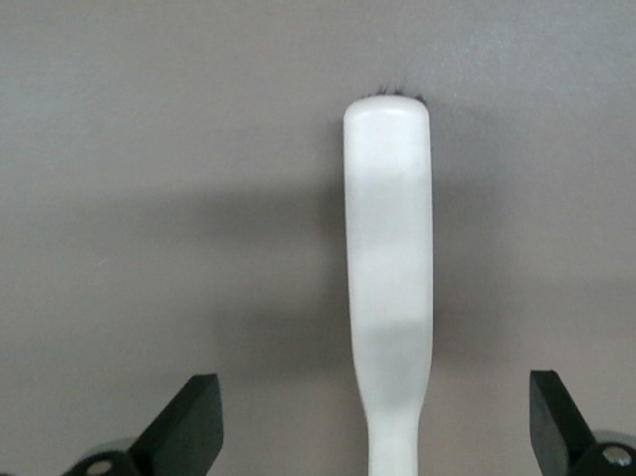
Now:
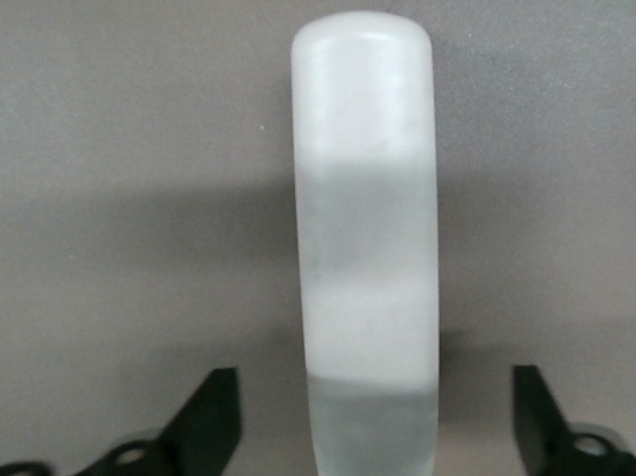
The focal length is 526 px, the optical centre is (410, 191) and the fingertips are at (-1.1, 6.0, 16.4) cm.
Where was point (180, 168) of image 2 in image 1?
[256, 181]
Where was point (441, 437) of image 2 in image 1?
[437, 370]
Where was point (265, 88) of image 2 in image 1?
[317, 130]
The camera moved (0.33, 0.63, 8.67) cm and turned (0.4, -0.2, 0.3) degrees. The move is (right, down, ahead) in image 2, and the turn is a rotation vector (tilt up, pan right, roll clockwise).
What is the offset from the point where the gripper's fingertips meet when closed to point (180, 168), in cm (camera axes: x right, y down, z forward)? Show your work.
Match in image 1: (256, 181)
Lens distortion: small
With the camera's turn undone = (256, 181) rotated by (-0.4, 0.2, -0.3) degrees = (258, 185)
Parallax in x = 258 − 180 = 78 px
Pixels from centre = 258 − 410 = -152 px
Depth = (focal length × move right − pixels from centre × move ahead) / parallax = (526 × 0.33 − (-152) × 8.67) / 78 = (173.58 − (-1317.84)) / 78 = 1491.42 / 78 = 19.1 cm
Right of the camera = (x − centre x) × depth / focal length = (180 − 410) × 19.1 / 526 = -8.4 cm
Down from the camera = (y − centre y) × depth / focal length = (168 − 191) × 19.1 / 526 = -0.8 cm
From the fingertips = (right, down, depth) − fingertips = (-8.4, -0.8, 19.1) − (-1.1, 6.0, 16.4) = (-7.3, -6.8, 2.7) cm
If I closed now, would that point be between the fingertips? no
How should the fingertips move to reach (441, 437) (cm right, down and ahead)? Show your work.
Match in image 1: (437, 370)
Lens distortion: small
With the camera's turn undone = (437, 370) rotated by (-0.4, 0.2, -0.3) degrees = (440, 374)
Parallax in y = 374 − 437 = -63 px
Pixels from centre = 374 − 191 = 183 px
Depth = (focal length × move down − pixels from centre × move ahead) / parallax = (526 × 0.63 − 183 × 8.67) / (-63) = (331.38 − 1586.61) / (-63) = -1255.23 / (-63) = 19.9 cm
Right of the camera = (x − centre x) × depth / focal length = (441 − 410) × 19.9 / 526 = 1.2 cm
Down from the camera = (y − centre y) × depth / focal length = (437 − 191) × 19.9 / 526 = 9.3 cm
From the fingertips = (right, down, depth) − fingertips = (1.2, 9.3, 19.9) − (-1.1, 6.0, 16.4) = (2.3, 3.3, 3.5) cm
If I closed now, would that point be between the fingertips? no
